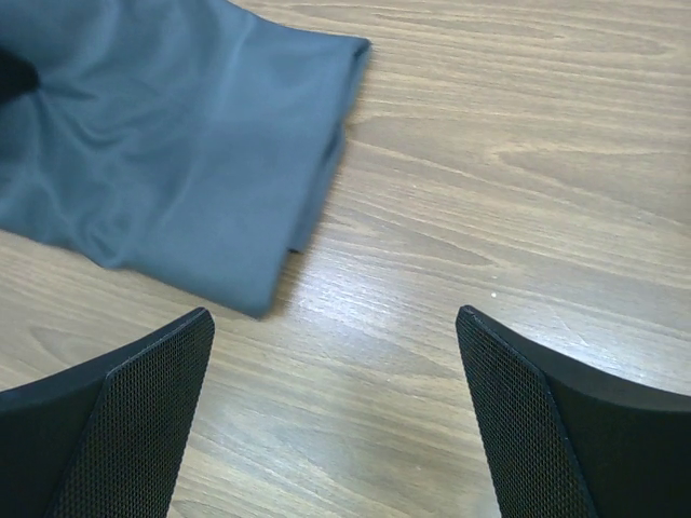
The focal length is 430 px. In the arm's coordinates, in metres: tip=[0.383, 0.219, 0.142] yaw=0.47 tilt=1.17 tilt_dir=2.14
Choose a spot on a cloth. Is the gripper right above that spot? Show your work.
Cloth: at (171, 151)
Going straight down, the gripper lands at: (382, 347)
Gap right in the picture ≈ -0.155 m
Gap up in the picture ≈ 0.150 m
Picture right, in the arm's axes = (cos(yaw), sin(yaw)) = (cos(0.47), sin(0.47)) = (0.892, 0.453)
Picture up, in the arm's axes = (-sin(yaw), cos(yaw)) = (-0.453, 0.892)
Move = gap right × picture right + gap up × picture up = -0.155 × (0.892, 0.453) + 0.150 × (-0.453, 0.892) = (-0.206, 0.064) m
Goal = tip + move = (0.383, 0.219) + (-0.206, 0.064) = (0.177, 0.283) m
Length of the move = √((-0.206)² + 0.064²) = 0.216 m
Lined up (within 0.02 m)? 0.216 ≥ 0.02, so no
